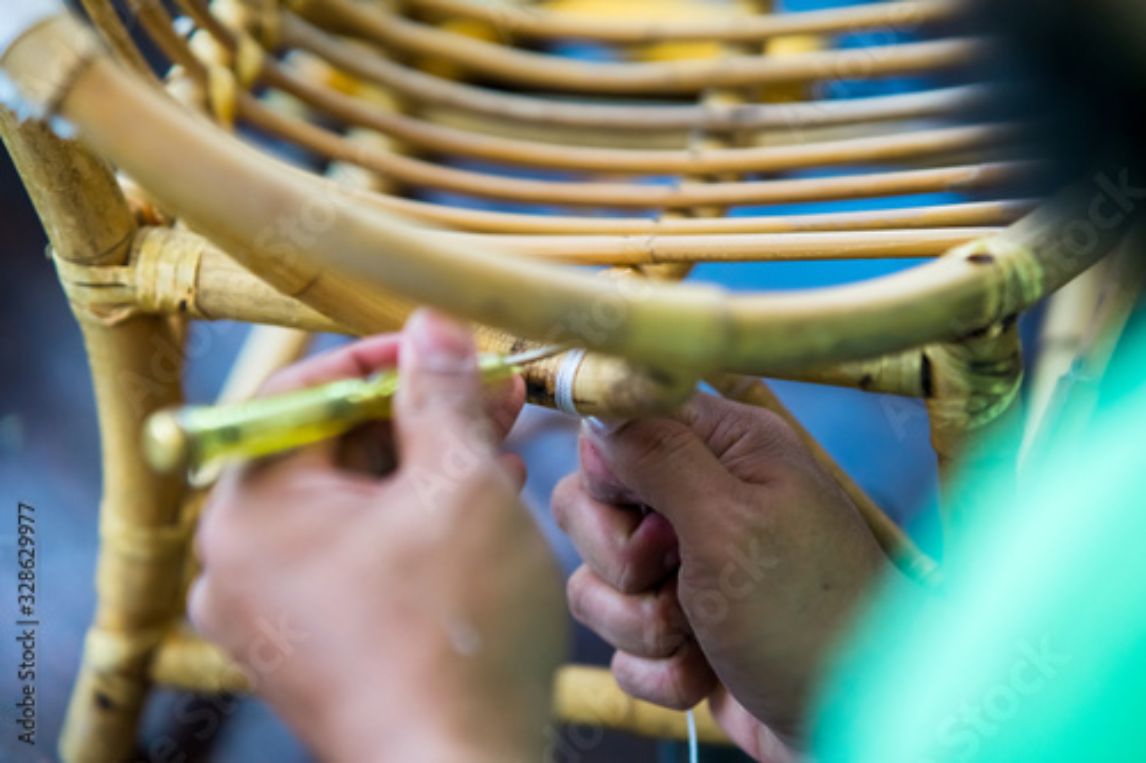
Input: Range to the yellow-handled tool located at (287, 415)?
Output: 60.4 cm.
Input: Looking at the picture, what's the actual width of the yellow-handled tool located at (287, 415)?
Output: 1.8 cm.
